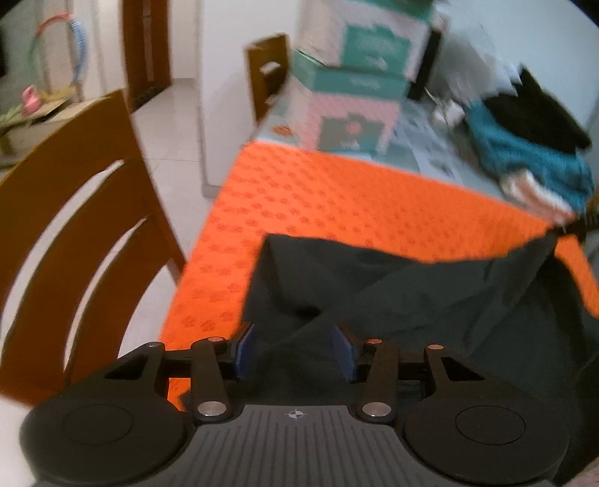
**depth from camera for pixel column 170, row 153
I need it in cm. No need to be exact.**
168

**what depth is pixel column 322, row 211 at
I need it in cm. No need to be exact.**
34

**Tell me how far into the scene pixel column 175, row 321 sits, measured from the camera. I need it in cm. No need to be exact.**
23

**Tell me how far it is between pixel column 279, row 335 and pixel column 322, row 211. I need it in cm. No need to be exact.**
17

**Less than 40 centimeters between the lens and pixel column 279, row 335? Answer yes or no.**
yes

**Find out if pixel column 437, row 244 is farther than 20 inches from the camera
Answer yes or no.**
no

